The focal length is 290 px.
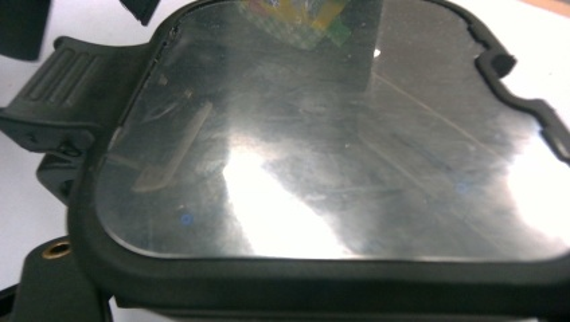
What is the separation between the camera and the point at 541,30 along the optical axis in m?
0.224

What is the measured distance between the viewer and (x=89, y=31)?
22.2 cm

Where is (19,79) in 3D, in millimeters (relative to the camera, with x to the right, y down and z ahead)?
(-172, -53, 189)

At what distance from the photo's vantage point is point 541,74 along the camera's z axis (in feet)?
0.630

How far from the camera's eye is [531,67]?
7.72 inches

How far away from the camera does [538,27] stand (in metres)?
0.227

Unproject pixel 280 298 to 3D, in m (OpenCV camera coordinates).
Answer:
(-0.001, 0.028, 0.059)

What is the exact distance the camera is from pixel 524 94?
0.590 ft

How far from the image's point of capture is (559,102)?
0.176 m

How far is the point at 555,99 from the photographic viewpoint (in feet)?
0.579

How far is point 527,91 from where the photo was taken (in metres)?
0.181
